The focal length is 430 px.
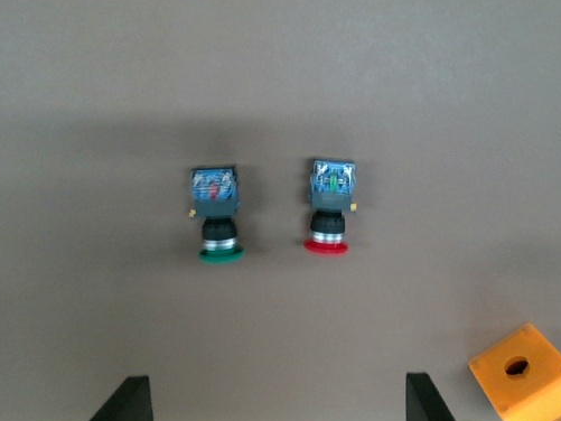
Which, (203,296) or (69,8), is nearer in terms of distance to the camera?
(69,8)

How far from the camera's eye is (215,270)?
0.401 m

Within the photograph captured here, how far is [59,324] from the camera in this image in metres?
0.424

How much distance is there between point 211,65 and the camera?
13.90 inches

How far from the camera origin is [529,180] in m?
0.362

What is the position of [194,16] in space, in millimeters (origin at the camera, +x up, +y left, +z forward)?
(151, 66, 344)

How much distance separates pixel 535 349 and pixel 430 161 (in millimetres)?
193

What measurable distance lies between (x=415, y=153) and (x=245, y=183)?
147 millimetres

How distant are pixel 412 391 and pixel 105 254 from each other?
0.335m

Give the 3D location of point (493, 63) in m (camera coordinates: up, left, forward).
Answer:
(0.118, -0.170, 0.339)

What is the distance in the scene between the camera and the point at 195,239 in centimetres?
39.3

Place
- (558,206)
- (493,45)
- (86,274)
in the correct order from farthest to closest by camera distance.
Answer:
(86,274) > (558,206) > (493,45)

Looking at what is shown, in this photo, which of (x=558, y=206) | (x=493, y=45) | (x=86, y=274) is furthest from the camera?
(x=86, y=274)

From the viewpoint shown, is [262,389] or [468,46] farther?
[262,389]

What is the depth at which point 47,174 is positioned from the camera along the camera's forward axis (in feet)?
1.262

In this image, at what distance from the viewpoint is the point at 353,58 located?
0.345 m

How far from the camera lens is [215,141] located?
0.369 metres

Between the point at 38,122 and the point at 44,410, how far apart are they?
293 mm

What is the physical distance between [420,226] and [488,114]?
109 mm

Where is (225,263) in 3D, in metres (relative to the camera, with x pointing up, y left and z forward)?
(-0.049, 0.050, 0.398)

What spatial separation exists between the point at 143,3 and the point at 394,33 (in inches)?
7.71

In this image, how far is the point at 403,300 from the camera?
39.8 cm

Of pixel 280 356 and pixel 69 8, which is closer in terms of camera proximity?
pixel 69 8
